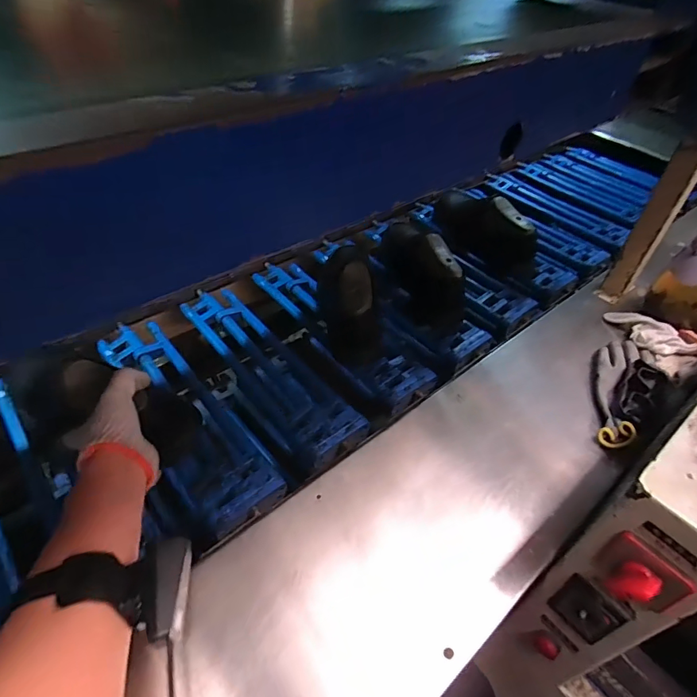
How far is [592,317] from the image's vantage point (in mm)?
790

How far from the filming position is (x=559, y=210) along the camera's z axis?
1.172 m

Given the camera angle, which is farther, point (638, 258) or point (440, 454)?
point (638, 258)

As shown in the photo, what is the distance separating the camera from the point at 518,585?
0.468 metres

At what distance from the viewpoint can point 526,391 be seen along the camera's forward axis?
661 millimetres

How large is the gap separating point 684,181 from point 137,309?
0.879 meters

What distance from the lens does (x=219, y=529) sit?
0.521 m

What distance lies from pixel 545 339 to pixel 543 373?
0.079 metres

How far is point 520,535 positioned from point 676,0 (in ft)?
1.863

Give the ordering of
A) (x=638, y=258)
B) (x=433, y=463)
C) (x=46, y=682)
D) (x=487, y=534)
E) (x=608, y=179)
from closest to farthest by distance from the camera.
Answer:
(x=46, y=682) < (x=487, y=534) < (x=433, y=463) < (x=638, y=258) < (x=608, y=179)

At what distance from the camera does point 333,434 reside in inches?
23.99

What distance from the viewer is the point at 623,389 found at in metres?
0.638

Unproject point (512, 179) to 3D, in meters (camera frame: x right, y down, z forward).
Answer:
(0.447, -0.461, 1.253)

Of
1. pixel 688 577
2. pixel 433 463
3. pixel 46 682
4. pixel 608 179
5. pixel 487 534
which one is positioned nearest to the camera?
pixel 46 682

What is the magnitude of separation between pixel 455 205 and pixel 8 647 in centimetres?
98.4

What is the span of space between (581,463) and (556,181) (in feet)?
3.190

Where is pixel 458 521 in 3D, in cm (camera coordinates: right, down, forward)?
(12.3, 19.4, 51.6)

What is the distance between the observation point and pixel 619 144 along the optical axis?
1422mm

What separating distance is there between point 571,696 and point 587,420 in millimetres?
351

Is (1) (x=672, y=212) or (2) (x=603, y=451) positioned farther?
(1) (x=672, y=212)

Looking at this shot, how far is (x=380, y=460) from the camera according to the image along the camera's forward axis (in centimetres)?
56.1

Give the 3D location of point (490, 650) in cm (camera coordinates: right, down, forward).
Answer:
(20.8, 44.4, 67.6)
